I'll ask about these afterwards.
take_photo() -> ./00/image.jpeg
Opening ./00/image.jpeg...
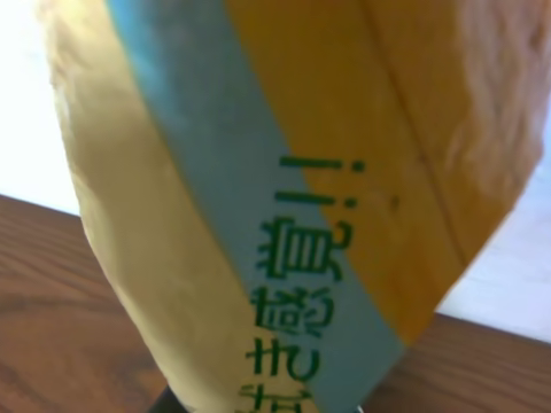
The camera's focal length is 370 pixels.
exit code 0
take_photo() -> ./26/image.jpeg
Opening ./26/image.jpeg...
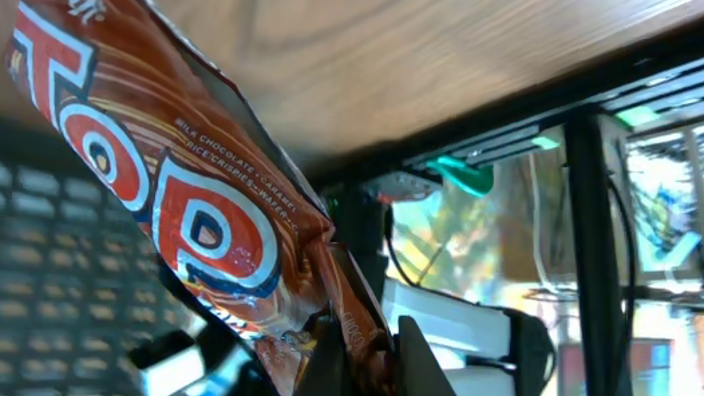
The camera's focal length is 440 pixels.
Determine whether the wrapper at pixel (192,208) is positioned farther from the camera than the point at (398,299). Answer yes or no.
no

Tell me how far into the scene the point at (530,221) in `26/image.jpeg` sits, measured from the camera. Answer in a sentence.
The depth is 149.2 centimeters.

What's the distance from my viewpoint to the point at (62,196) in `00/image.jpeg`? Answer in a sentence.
I'd estimate 28.9 centimeters.

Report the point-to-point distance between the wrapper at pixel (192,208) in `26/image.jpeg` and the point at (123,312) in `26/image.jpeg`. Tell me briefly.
Best guess: 39.4 centimeters.

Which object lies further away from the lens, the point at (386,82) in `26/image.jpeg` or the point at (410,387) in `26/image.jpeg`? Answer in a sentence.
That's the point at (386,82) in `26/image.jpeg`.

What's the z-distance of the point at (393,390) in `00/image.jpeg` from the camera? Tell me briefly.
Approximately 26.6 centimeters.

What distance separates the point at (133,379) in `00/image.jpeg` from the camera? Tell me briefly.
23.9 centimeters.

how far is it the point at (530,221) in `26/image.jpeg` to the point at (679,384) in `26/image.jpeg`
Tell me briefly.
Approximately 151.2 centimeters.

